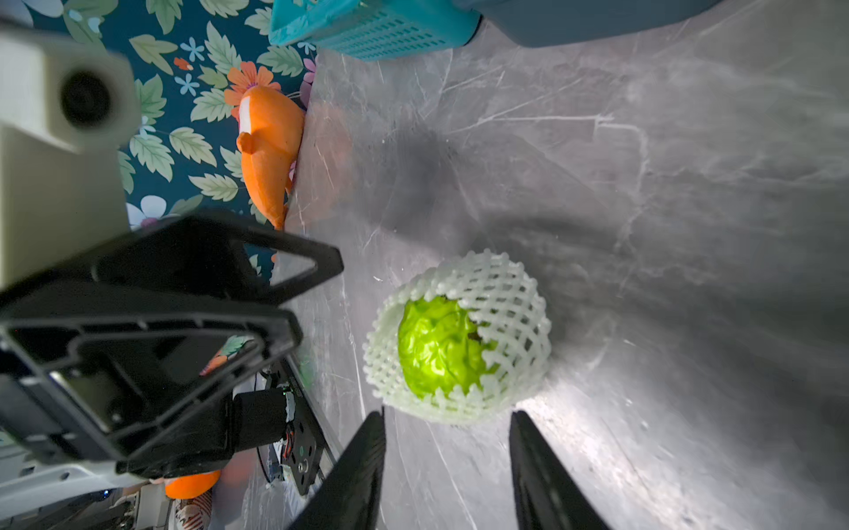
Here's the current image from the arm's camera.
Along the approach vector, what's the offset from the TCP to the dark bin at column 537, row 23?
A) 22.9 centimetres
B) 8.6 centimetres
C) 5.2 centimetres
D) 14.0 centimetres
D) 14.0 centimetres
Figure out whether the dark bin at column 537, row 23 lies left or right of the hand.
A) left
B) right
B) right
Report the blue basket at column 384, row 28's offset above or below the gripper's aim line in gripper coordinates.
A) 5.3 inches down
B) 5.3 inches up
B) 5.3 inches up
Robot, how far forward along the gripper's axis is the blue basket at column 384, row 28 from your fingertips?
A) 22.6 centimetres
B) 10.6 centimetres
A) 22.6 centimetres
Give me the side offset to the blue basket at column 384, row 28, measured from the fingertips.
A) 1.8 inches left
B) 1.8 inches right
A) 1.8 inches left
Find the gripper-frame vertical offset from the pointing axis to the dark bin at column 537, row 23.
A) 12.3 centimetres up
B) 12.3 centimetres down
A) 12.3 centimetres up
